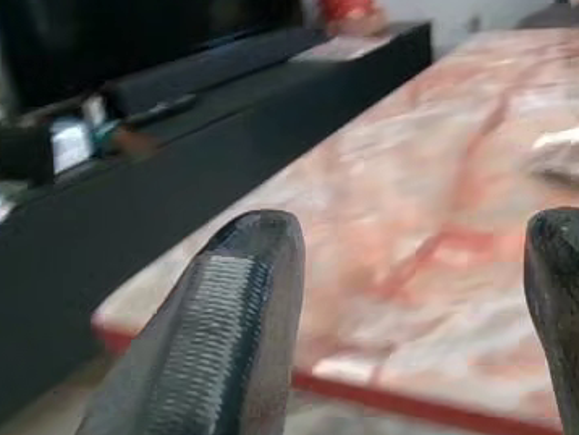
Along the camera's viewing axis, the point at [463, 262] is 0.371 m out.
The direct distance between the point at [498, 306] and the point at [476, 345] works out to 0.035 m.
Seen from the camera, the point at [476, 345] lies at a depth of 0.301 m.
Depth comparison of the point at [422, 299] and the point at [99, 149]: the farther is the point at [99, 149].
